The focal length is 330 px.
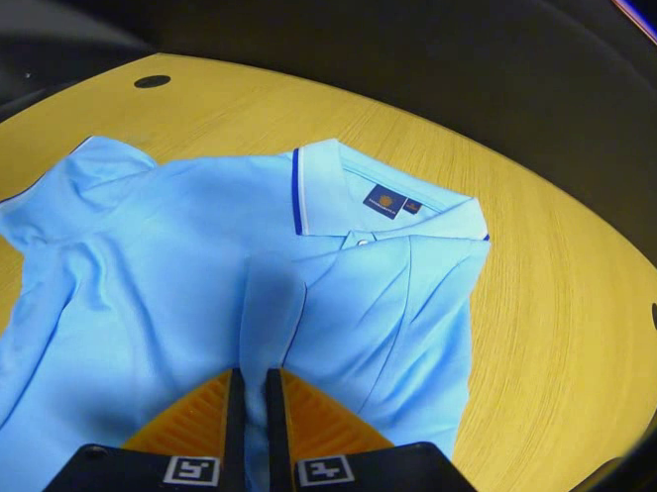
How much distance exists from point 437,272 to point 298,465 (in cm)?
15.4

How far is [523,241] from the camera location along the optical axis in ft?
0.83

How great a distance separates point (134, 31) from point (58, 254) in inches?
19.36

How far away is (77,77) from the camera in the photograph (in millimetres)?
381

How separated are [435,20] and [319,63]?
0.569 feet

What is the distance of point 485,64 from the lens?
26.7 centimetres

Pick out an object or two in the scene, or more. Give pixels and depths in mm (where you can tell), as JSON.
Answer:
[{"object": "light blue polo shirt", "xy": [153, 266], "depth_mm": 164}, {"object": "yellow wooden table", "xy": [559, 286]}]

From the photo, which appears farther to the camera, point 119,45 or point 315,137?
point 119,45

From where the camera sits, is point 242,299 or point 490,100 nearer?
point 242,299

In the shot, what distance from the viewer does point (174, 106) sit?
0.29 m

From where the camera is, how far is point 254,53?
0.37 meters

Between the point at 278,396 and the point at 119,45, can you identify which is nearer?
the point at 278,396

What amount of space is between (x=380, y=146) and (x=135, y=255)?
247mm

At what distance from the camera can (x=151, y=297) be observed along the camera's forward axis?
15.0cm

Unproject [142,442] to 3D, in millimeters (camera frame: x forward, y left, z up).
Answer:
(68, 52, -72)

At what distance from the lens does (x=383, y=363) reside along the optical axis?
152 millimetres

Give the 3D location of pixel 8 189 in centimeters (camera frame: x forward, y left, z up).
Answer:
(16.4, 26.8, 5.5)

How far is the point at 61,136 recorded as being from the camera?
0.731ft
